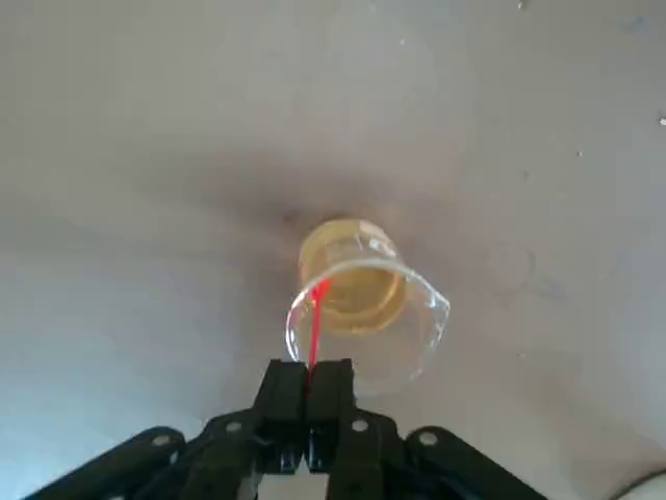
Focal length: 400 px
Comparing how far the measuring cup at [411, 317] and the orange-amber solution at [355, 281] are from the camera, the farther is the orange-amber solution.
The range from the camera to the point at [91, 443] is 33cm.
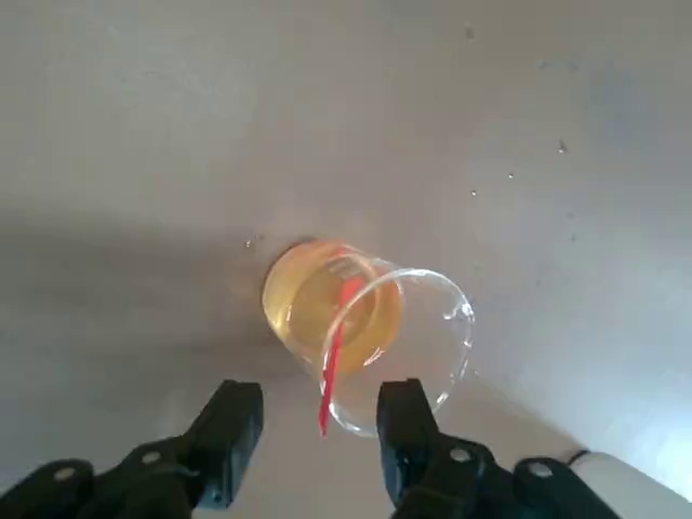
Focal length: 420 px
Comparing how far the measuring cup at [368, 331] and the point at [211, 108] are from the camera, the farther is the measuring cup at [368, 331].
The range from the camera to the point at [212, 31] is 20cm.
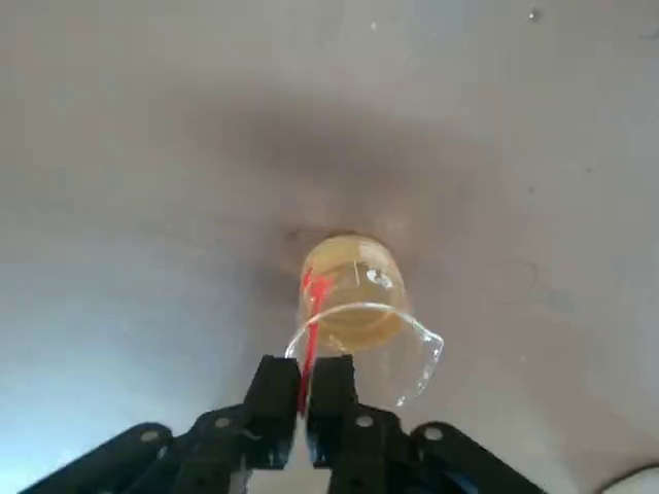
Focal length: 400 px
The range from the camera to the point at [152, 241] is 28cm.
